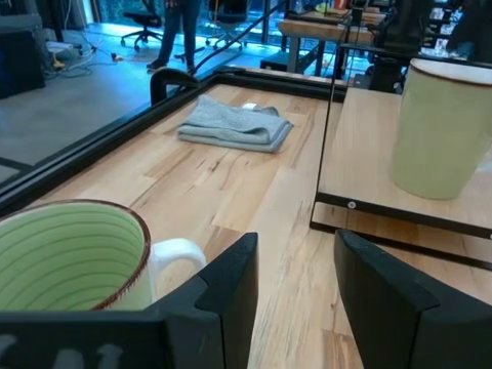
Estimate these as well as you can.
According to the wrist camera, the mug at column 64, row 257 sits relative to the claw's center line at 48 mm down.
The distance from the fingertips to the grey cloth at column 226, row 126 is 426 mm.
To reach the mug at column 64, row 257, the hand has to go left.
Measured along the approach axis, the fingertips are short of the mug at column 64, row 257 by 68 mm.
